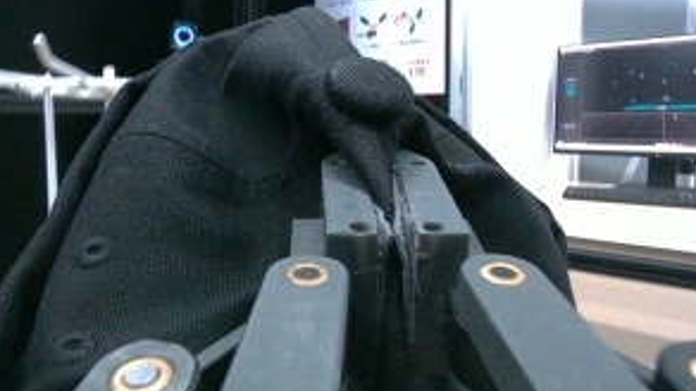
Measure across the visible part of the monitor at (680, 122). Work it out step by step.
Real size ≈ 41.2 cm
Opposite edges: (673, 35), (685, 173)
Size in the image = √((685 − 673)² + (173 − 35)²) = 139 px
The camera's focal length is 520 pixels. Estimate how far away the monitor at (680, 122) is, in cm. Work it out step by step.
Distance = focal length × real size / size in the image = 520 × 41.2 / 139 = 154.1 cm
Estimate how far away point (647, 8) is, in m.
1.837
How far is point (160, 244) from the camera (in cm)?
11.3
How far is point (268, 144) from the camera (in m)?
0.141
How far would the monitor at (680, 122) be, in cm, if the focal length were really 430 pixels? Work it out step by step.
Distance = focal length × real size / size in the image = 430 × 41.2 / 139 = 127.5 cm
